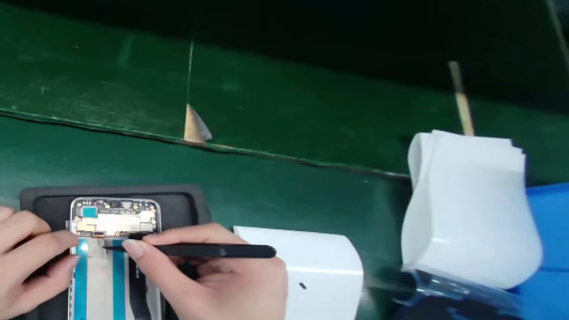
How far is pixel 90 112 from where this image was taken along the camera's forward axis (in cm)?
26.6

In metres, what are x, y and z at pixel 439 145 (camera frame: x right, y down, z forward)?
(0.123, -0.014, 0.454)

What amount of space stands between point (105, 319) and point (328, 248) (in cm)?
21.0

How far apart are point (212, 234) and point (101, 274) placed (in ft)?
0.316

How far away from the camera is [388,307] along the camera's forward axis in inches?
15.21

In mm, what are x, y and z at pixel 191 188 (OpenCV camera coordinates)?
(-61, 29, 289)

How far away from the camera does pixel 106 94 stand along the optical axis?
0.932 feet

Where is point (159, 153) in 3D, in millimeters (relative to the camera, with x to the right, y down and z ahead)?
(-94, -13, 303)

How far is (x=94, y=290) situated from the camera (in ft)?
0.688

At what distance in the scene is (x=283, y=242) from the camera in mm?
332

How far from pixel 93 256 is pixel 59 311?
2.40 inches

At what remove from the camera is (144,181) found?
284 millimetres

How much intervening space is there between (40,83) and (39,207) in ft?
0.516

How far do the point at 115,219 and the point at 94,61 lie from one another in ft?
0.678

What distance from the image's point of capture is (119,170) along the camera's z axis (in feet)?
0.897

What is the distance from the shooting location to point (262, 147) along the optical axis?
36.2 centimetres

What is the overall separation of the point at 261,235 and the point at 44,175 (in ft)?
0.672

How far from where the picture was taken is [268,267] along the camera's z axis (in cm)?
21.1
